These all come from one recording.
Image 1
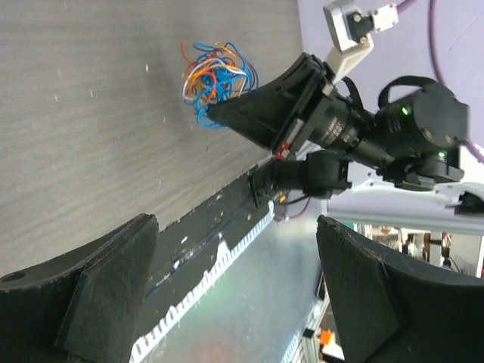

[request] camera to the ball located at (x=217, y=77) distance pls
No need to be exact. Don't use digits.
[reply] thirty centimetres
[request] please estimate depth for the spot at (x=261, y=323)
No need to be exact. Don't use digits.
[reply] fifty-nine centimetres
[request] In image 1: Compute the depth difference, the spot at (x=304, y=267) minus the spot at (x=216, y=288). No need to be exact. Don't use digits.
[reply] thirty-two centimetres
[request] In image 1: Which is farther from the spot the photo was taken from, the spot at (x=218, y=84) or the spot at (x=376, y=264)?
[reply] the spot at (x=218, y=84)
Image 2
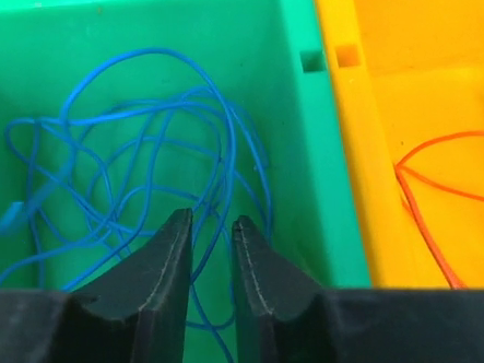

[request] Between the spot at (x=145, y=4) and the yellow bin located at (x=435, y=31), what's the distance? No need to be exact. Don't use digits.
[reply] eleven centimetres
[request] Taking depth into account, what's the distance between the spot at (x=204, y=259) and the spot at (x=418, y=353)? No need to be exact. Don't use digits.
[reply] fifteen centimetres
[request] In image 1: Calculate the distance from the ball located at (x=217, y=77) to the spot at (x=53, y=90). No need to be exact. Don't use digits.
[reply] fifteen centimetres
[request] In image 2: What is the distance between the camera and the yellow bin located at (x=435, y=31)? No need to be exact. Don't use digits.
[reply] seventeen centimetres
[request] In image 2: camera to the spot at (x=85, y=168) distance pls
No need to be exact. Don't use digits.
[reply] eighteen centimetres
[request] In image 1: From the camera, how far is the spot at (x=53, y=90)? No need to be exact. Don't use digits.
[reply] twenty-six centimetres
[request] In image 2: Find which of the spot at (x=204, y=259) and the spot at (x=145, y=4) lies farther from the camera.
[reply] the spot at (x=204, y=259)
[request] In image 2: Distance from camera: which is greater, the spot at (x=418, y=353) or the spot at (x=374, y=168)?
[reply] the spot at (x=374, y=168)
